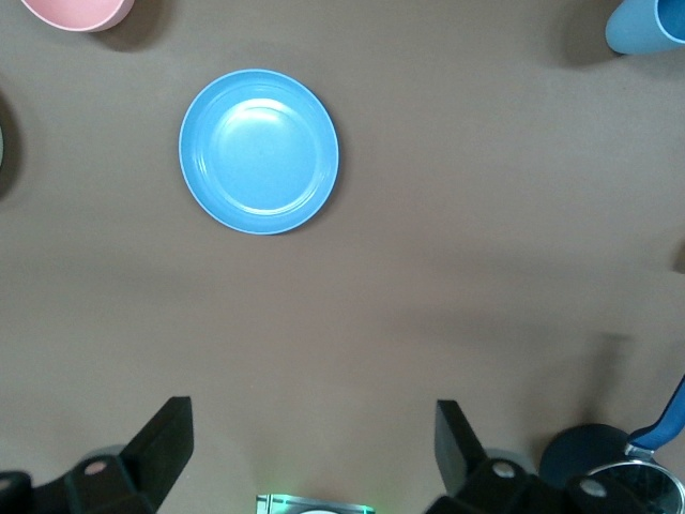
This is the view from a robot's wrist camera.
The gripper is lined up with the sky-blue plate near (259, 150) once it moves 4 inches to the left and 6 inches up.
Measured along the approach axis, the fingertips are short of the sky-blue plate by 15 inches.
